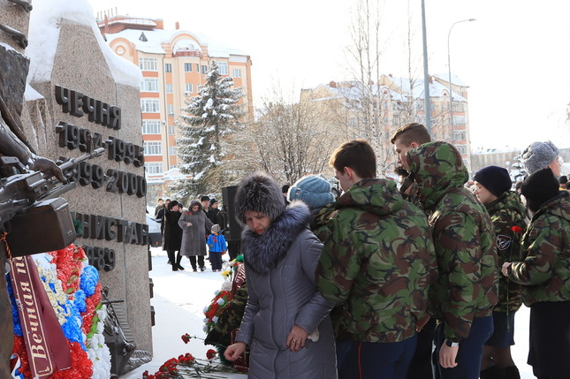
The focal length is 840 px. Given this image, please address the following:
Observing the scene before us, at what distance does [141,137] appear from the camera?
8.16 m

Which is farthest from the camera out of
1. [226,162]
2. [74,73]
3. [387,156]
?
[226,162]

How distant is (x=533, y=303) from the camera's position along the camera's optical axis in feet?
18.5

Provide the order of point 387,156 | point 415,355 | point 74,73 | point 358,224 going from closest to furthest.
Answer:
point 358,224
point 415,355
point 74,73
point 387,156

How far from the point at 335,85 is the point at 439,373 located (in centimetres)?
3132

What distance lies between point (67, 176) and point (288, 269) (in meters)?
1.28

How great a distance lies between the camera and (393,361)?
4.24m

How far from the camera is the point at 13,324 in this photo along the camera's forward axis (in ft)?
13.1

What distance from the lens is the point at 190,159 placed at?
146 feet

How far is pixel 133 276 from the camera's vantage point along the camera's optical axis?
7.65m

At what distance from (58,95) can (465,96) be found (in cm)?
6684

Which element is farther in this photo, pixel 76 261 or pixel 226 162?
pixel 226 162

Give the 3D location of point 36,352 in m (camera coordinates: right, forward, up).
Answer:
(-1.24, 4.08, -0.81)

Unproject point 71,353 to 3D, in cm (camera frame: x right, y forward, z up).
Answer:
(-111, 427, -86)

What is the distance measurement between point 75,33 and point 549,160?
397 centimetres

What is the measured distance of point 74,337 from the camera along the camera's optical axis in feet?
14.5

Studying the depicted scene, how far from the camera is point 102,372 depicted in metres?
4.72

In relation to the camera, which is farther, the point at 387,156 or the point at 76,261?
the point at 387,156

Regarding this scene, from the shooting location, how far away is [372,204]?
4.19 metres

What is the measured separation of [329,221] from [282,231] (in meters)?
0.28

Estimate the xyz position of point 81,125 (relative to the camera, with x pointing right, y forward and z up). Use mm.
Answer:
(-1749, 7068, 548)

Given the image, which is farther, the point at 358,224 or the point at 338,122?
the point at 338,122

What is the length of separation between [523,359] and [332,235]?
5.52 metres
